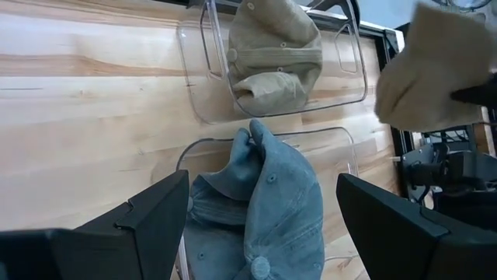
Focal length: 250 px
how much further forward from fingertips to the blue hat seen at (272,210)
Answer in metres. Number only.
0.085
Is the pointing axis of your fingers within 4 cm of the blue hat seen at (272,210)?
No
